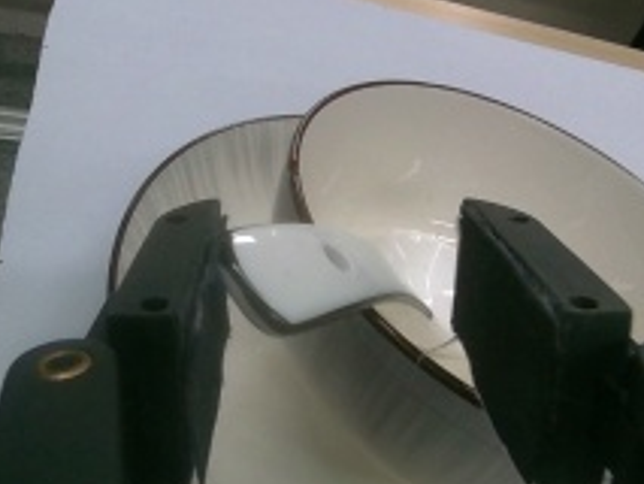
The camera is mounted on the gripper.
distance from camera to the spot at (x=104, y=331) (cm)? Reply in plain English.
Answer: It's roughly 7.3 cm from the lens.
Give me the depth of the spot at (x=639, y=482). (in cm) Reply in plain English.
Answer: I'd estimate 6.8 cm.
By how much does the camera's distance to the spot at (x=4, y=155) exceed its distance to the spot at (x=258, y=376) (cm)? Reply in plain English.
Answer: 96.0 cm behind.
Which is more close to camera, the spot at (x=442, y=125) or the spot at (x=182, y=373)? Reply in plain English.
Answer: That would be the spot at (x=182, y=373).
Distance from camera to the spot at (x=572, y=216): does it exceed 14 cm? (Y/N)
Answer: Y
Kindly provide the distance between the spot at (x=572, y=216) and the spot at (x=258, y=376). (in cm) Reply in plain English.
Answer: About 10.0 cm.
